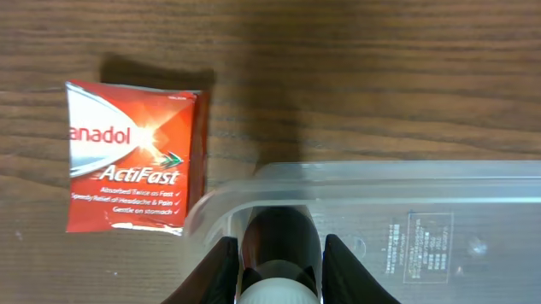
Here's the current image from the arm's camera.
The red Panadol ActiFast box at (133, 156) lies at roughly 0.143 m from the camera.
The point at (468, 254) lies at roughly 0.184 m from the camera.
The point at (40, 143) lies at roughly 0.181 m from the camera.
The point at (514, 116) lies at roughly 0.172 m from the camera.
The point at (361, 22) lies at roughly 0.167 m from the camera.
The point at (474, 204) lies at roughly 0.180 m from the camera.
